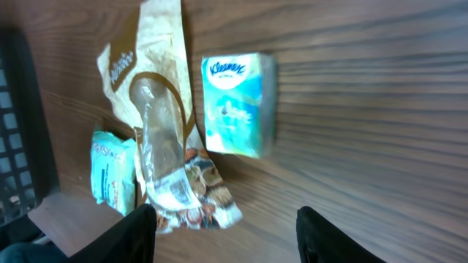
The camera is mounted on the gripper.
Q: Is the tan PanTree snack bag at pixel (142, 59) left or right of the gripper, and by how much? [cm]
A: Looks like 7.7 centimeters left.
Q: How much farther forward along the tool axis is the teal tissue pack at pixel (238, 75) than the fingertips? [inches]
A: I'd say 3.6 inches.
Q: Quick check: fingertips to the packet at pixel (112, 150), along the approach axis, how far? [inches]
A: I'd say 7.4 inches.
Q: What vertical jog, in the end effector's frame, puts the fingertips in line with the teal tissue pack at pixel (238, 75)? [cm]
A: The gripper should go 3.8 centimeters up.
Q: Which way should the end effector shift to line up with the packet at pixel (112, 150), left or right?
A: Easy: left.
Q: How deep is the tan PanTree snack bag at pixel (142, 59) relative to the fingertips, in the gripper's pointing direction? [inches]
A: 5.3 inches ahead.
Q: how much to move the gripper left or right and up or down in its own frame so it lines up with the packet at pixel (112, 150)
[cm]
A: Move the gripper 15.2 centimeters left and 7.7 centimeters down.
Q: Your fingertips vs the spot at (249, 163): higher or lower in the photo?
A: In the photo, the fingertips appear lower than the spot at (249, 163).
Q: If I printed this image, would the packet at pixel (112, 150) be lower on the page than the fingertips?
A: No.
